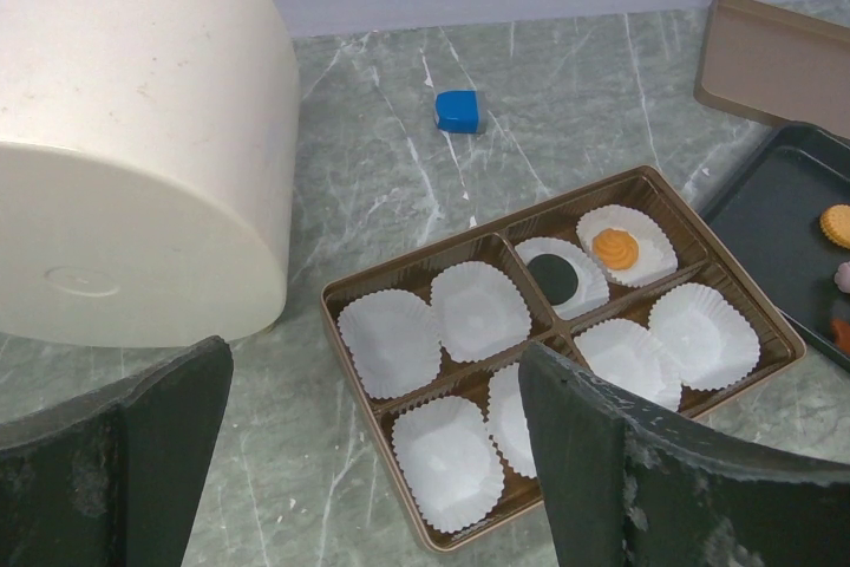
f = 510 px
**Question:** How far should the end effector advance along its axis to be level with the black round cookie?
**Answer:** 21.2cm

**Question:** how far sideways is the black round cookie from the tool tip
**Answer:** right 14.3cm

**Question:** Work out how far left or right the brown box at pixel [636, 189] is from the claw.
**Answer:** right 22.4cm

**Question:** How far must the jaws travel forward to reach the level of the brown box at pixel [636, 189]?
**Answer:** 28.1cm

